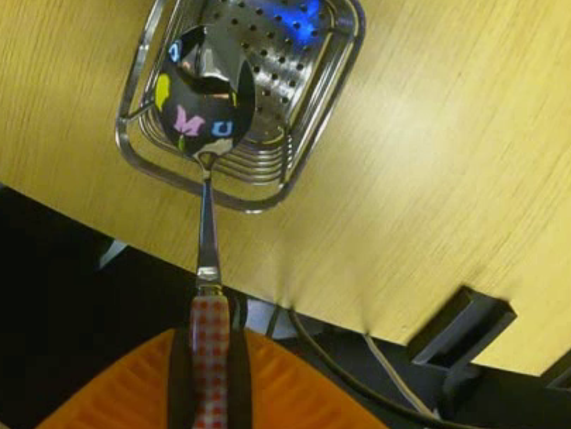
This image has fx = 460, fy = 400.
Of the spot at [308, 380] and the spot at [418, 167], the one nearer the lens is the spot at [308, 380].
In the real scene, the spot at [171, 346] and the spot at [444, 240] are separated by 225 mm, point to point.
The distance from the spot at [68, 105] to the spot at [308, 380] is 247 mm.
